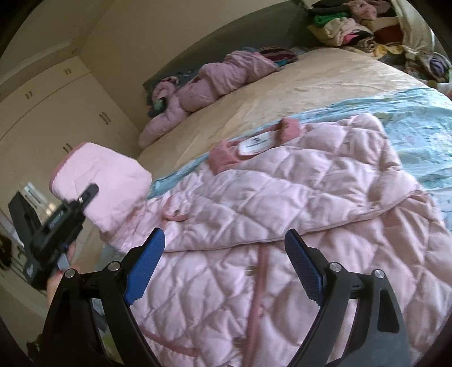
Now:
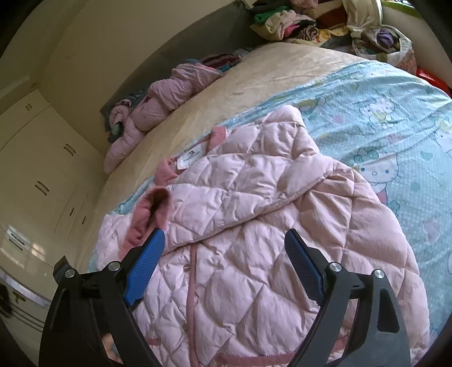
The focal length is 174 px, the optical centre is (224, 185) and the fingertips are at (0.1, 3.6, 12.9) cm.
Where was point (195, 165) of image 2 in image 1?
[270, 153]
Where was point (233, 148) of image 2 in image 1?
[318, 144]
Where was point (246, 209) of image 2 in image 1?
[339, 214]
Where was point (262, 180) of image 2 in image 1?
[355, 185]
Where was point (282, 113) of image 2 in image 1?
[368, 120]
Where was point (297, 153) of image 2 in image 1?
[385, 165]
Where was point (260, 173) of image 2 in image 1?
[352, 177]
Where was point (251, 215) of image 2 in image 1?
[343, 221]
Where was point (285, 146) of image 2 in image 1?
[374, 155]
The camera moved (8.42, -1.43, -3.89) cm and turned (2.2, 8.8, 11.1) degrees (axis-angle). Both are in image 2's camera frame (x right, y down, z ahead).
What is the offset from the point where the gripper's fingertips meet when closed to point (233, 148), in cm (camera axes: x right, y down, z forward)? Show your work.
Same point in image 1: (318, 144)
Lens distortion: too large to triangulate
Depth by eye ~ 31.4 cm
Right of the camera ~ 1.5 cm
Down from the camera ~ -6.9 cm
Offset = (right, down, depth) - fingertips = (1.5, -6.9, 31.4) - (0.1, 3.6, 12.9) = (1.4, -10.5, 18.5) cm
Between the fingers? no
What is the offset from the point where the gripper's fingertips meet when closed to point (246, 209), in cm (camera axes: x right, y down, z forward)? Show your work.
Same point in image 1: (339, 214)
Lens distortion: too large to triangulate
Depth by eye ~ 23.0 cm
Right of the camera = (x - centre x) * depth / focal length = (246 - 224) * 23.0 / 174 = 2.9 cm
Down from the camera = (y - centre y) * depth / focal length = (209 - 185) * 23.0 / 174 = 3.2 cm
Offset = (right, down, depth) - fingertips = (2.9, 3.2, 23.0) - (0.1, 3.6, 12.9) = (2.8, -0.4, 10.1) cm
Between the fingers? no
